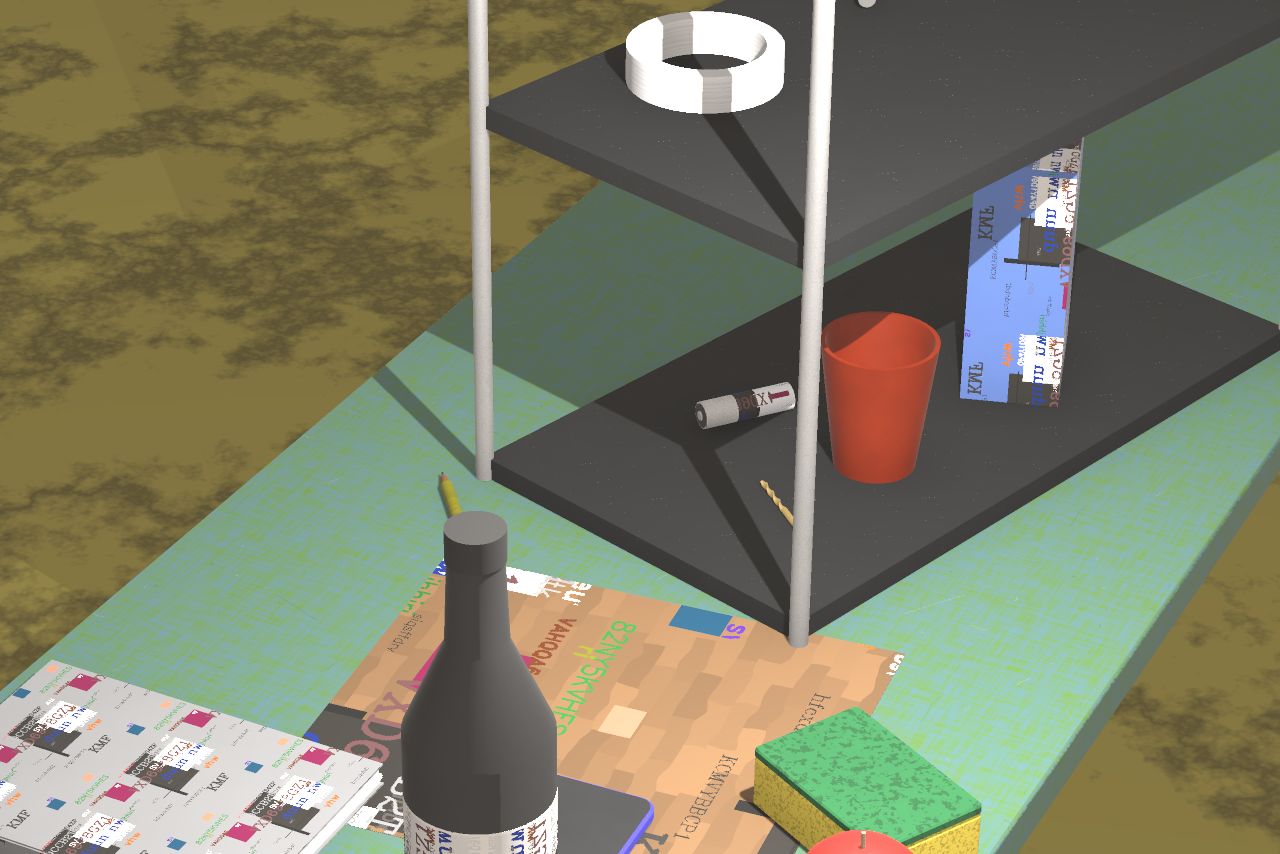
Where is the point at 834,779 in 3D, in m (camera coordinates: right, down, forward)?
(0.107, 0.193, 1.873)

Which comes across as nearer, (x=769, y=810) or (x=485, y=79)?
(x=769, y=810)

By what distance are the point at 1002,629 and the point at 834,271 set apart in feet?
1.52

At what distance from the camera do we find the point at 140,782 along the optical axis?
1.91 m

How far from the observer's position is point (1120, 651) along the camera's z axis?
205.1cm

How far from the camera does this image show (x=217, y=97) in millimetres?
4592

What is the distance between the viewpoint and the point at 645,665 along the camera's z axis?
203.4cm

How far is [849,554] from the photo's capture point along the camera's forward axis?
2113 mm

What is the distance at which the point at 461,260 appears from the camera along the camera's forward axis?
419.8cm

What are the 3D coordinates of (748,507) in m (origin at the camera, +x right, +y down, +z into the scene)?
(0.069, 0.051, 2.159)

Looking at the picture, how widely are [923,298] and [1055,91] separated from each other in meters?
0.32

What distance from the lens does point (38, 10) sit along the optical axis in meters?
4.83

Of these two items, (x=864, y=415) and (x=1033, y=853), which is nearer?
(x=864, y=415)

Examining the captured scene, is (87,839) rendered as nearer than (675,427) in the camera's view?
Yes

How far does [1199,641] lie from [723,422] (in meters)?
1.38

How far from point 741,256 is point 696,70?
42.6cm

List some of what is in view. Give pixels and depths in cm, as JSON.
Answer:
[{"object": "box", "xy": [1021, 282], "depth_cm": 222.6}, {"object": "bottle", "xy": [478, 718], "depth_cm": 162.5}]

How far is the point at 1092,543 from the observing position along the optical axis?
2.15m
